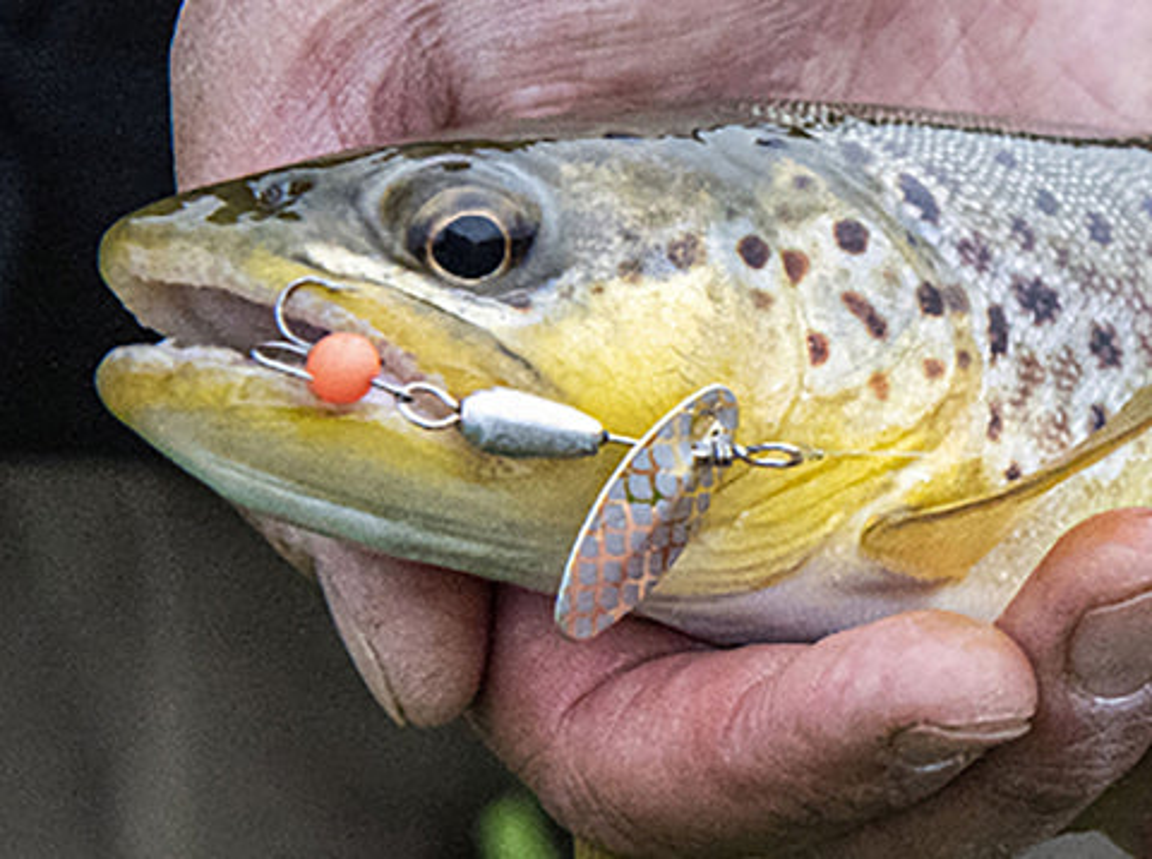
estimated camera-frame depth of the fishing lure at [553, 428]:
22.0 cm
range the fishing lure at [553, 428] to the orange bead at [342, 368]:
2.3 cm
